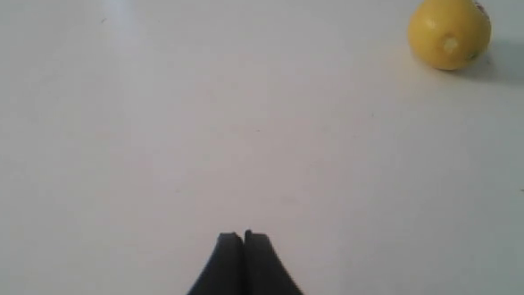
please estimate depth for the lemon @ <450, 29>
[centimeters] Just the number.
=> 33.5
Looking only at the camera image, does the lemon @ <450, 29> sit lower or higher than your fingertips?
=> higher
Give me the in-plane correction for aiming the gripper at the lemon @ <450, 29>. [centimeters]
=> right by 15.9, up by 3.8
